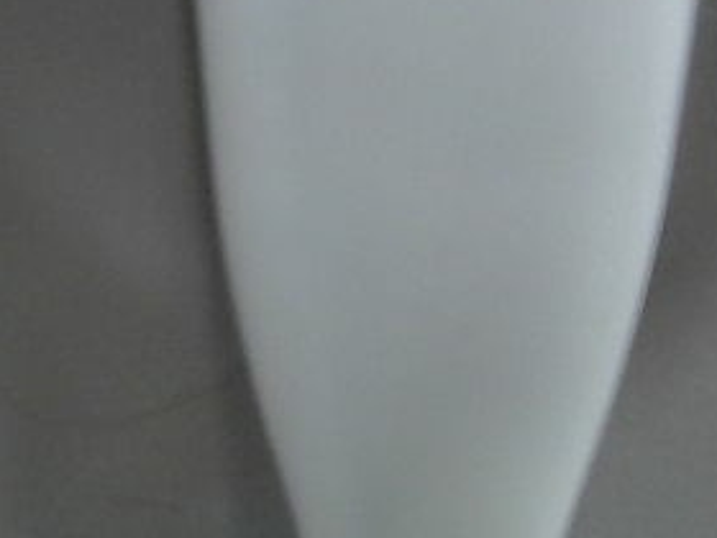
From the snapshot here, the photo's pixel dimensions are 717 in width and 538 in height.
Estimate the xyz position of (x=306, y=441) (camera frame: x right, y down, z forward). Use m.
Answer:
(-0.007, 0.024, 0.160)

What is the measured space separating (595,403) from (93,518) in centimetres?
7.9

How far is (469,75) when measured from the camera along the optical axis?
0.142 metres

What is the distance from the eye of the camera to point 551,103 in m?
0.145

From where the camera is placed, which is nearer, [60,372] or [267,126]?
[267,126]

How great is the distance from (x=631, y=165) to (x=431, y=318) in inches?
1.28

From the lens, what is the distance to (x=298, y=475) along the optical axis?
6.41 inches

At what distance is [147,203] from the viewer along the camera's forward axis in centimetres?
16.0

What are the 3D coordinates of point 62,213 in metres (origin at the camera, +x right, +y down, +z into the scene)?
(-0.040, -0.007, 0.160)

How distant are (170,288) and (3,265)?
0.023 m

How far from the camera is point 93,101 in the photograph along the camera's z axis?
0.153m

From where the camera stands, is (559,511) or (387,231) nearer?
(387,231)

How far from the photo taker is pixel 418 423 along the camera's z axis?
15.6 centimetres

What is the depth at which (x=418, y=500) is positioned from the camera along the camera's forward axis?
0.160 metres

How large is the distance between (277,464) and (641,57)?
0.261 ft

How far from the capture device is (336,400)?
156 millimetres

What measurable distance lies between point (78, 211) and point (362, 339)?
4.3 cm

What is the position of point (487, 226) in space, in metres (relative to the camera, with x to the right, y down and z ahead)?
(0.016, -0.005, 0.149)

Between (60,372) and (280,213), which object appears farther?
(60,372)

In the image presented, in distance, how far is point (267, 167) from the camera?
0.491 feet

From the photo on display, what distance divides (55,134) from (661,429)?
9.9 centimetres
